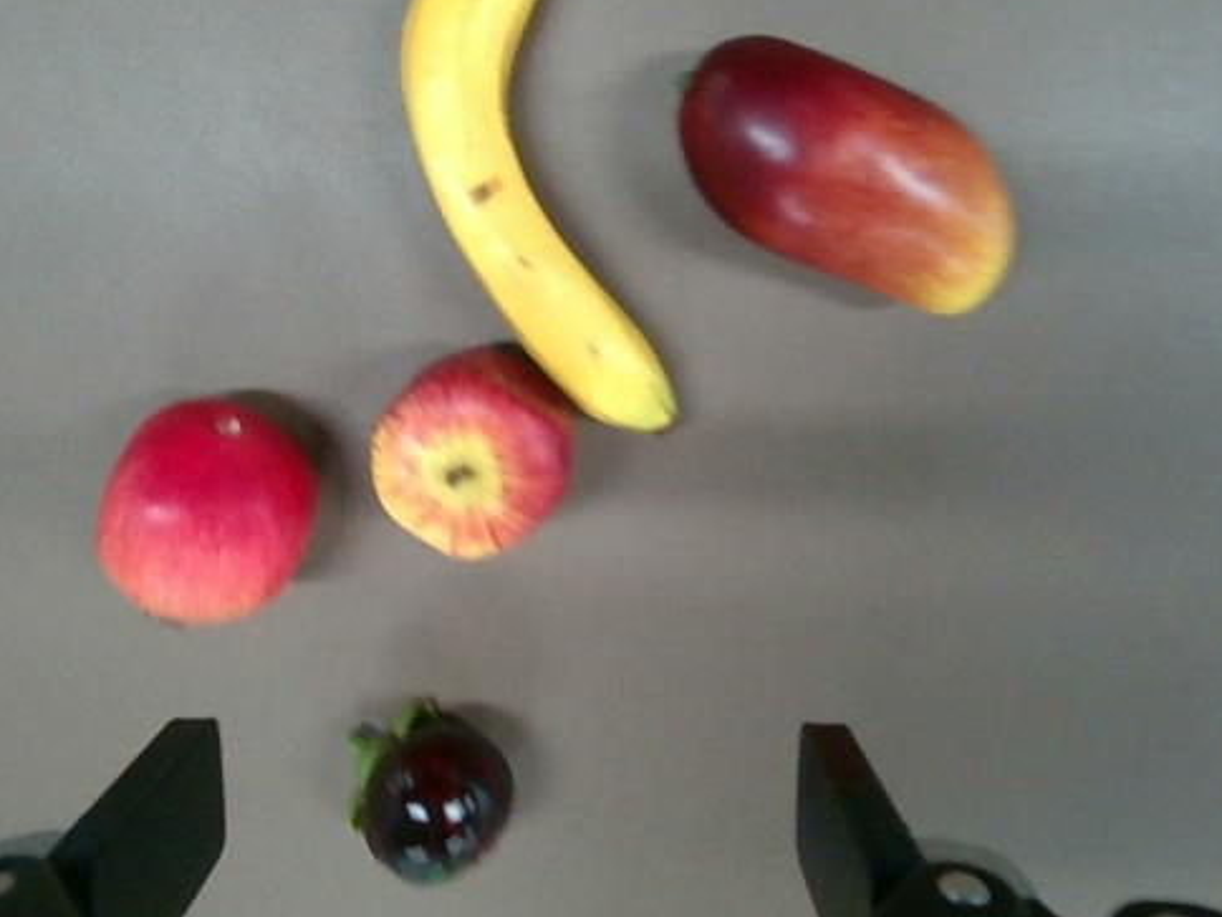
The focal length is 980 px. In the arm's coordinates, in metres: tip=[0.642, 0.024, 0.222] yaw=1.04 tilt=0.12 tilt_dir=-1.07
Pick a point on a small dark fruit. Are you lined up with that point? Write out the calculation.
Small dark fruit: pixel (433, 791)
Where the gripper would land: (579, 457)
Error right in the picture ≈ -0.055 m
Error up in the picture ≈ -0.122 m
Picture right, in the arm's axes = (cos(yaw), sin(yaw)) = (cos(1.04), sin(1.04)) = (0.506, 0.862)
Picture up, in the arm's axes = (-sin(yaw), cos(yaw)) = (-0.862, 0.506)
Move = error right * picture right + error up * picture up = -0.055 * (0.506, 0.862) + (-0.122) * (-0.862, 0.506) = (0.077, -0.109) m
New position = tip + move = (0.642, 0.024) + (0.077, -0.109) = (0.719, -0.085) m
Distance to move = sqrt(0.077^2 + (-0.109)^2) = 0.133 m
Lined up (within 0.02 m)? 0.133 >= 0.02, so no
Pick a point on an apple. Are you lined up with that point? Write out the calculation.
Apple: pixel (475, 450)
Where the gripper would land: (579, 457)
Error right in the picture ≈ -0.030 m
Error up in the picture ≈ 0.017 m
Picture right, in the arm's axes = (cos(yaw), sin(yaw)) = (cos(1.04), sin(1.04)) = (0.506, 0.862)
Picture up, in the arm's axes = (-sin(yaw), cos(yaw)) = (-0.862, 0.506)
Move = error right * picture right + error up * picture up = -0.030 * (0.506, 0.862) + 0.017 * (-0.862, 0.506) = (-0.030, -0.017) m
New position = tip + move = (0.642, 0.024) + (-0.030, -0.017) = (0.612, 0.007) m
Distance to move = sqrt((-0.030)^2 + (-0.017)^2) = 0.034 m
Lined up (within 0.02 m)? 0.034 >= 0.02, so no
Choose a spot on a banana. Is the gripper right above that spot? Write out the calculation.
Banana: pixel (516, 167)
Where the gripper would land: (579, 457)
Error right in the picture ≈ -0.018 m
Error up in the picture ≈ 0.109 m
Picture right, in the arm's axes = (cos(yaw), sin(yaw)) = (cos(1.04), sin(1.04)) = (0.506, 0.862)
Picture up, in the arm's axes = (-sin(yaw), cos(yaw)) = (-0.862, 0.506)
Move = error right * picture right + error up * picture up = -0.018 * (0.506, 0.862) + 0.109 * (-0.862, 0.506) = (-0.103, 0.040) m
New position = tip + move = (0.642, 0.024) + (-0.103, 0.040) = (0.539, 0.064) m
Distance to move = sqrt((-0.103)^2 + 0.040^2) = 0.110 m
Lined up (within 0.02 m)? 0.110 >= 0.02, so no
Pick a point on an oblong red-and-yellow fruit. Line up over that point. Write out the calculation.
Oblong red-and-yellow fruit: pixel (847, 173)
Where the gripper would land: (579, 457)
Error right in the picture ≈ 0.087 m
Error up in the picture ≈ 0.104 m
Picture right, in the arm's axes = (cos(yaw), sin(yaw)) = (cos(1.04), sin(1.04)) = (0.506, 0.862)
Picture up, in the arm's axes = (-sin(yaw), cos(yaw)) = (-0.862, 0.506)
Move = error right * picture right + error up * picture up = 0.087 * (0.506, 0.862) + 0.104 * (-0.862, 0.506) = (-0.046, 0.128) m
New position = tip + move = (0.642, 0.024) + (-0.046, 0.128) = (0.596, 0.152) m
Distance to move = sqrt((-0.046)^2 + 0.128^2) = 0.136 m
Lined up before moving (within 0.02 m)? 0.136 >= 0.02, so no
